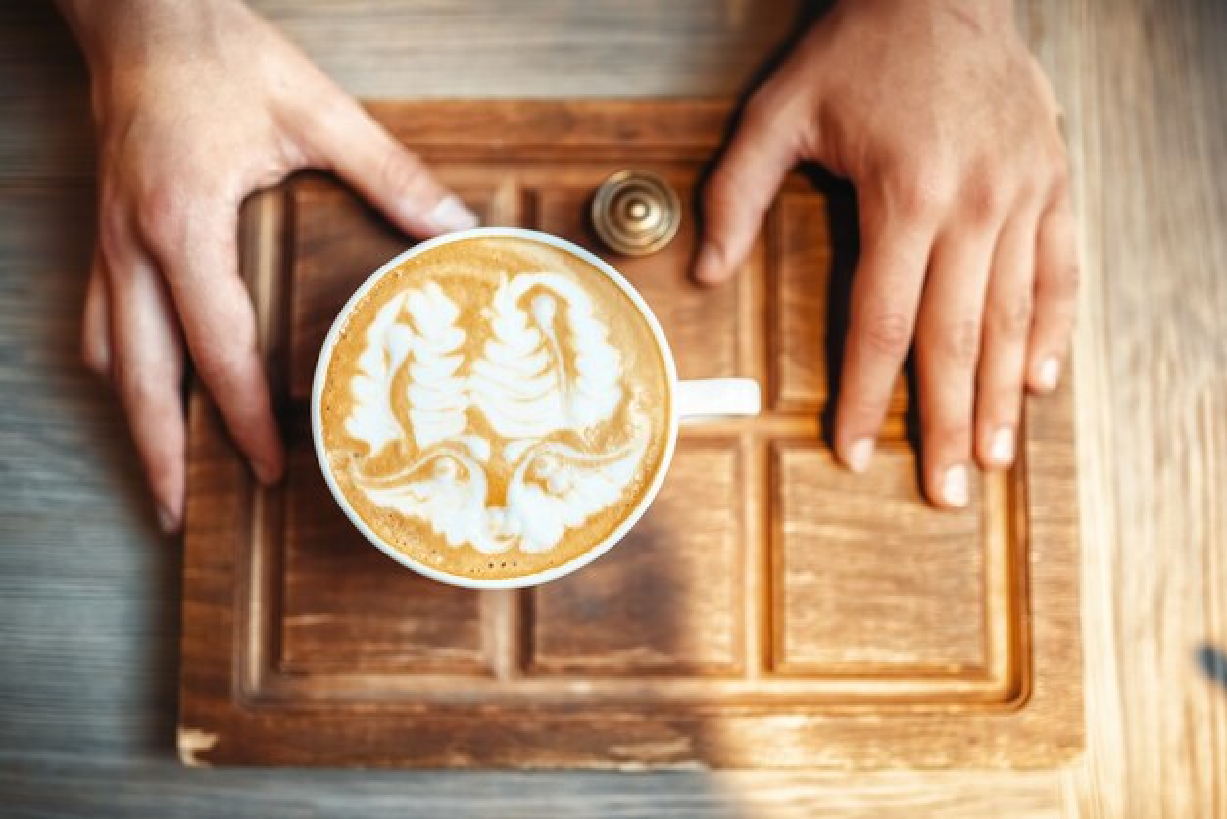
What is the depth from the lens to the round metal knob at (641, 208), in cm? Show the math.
Edge pixels: (589, 213), (682, 213)
Physical size parallel to the image plane ≈ 3.2 cm
Size in the image = 682 - 589 = 93 px
Focal length ≈ 1470 px
Depth = focal length × physical size / size in the image = 1470 × 3.2 / 93 = 50.6 cm
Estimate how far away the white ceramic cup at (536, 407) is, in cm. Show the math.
Edge pixels: (367, 540), (627, 280)
Physical size parallel to the image plane ≈ 11.3 cm
Size in the image = √((627 - 367)² + (540 - 280)²) = 368 px
Depth = focal length × physical size / size in the image = 1470 × 11.3 / 368 = 45.1 cm
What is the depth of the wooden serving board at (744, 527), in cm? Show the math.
Edge pixels: (188, 431), (1075, 431)
Physical size parallel to the image plane ≈ 30.4 cm
Size in the image = 1075 - 188 = 887 px
Depth = focal length × physical size / size in the image = 1470 × 30.4 / 887 = 50.4 cm
